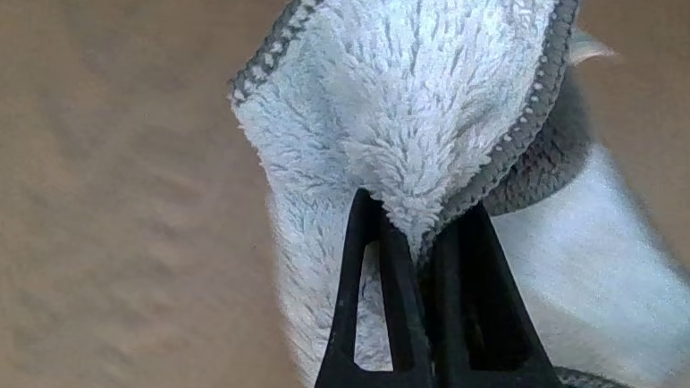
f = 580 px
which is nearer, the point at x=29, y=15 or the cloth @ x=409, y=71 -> The cloth @ x=409, y=71
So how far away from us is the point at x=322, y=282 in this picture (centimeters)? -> 13.8 centimeters
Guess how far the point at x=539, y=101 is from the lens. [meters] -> 0.107 meters
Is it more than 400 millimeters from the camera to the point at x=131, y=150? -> No
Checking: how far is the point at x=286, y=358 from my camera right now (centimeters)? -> 20.5 centimeters
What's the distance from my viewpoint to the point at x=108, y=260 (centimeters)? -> 20.8 centimeters
